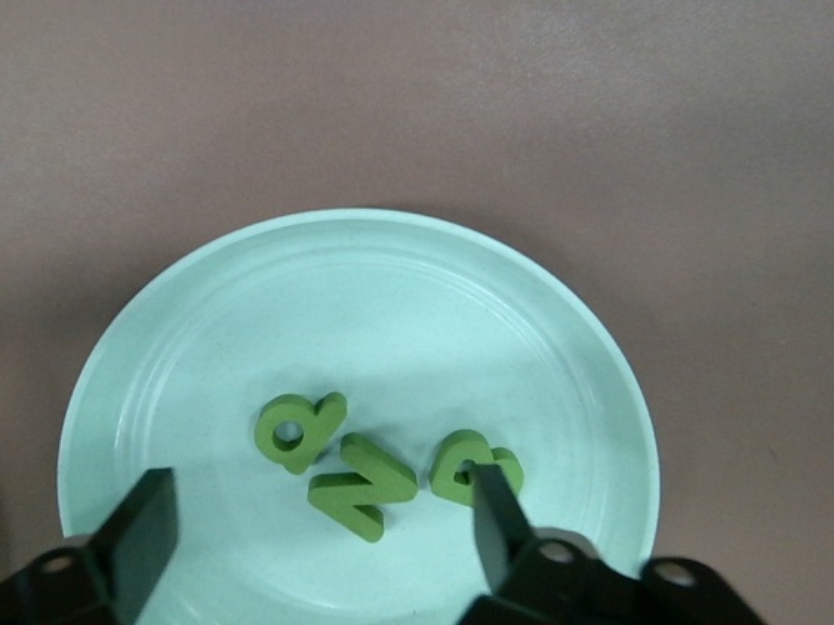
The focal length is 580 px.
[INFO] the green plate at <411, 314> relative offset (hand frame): right 3 cm / up 4 cm / forward 4 cm
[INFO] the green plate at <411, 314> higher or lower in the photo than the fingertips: higher
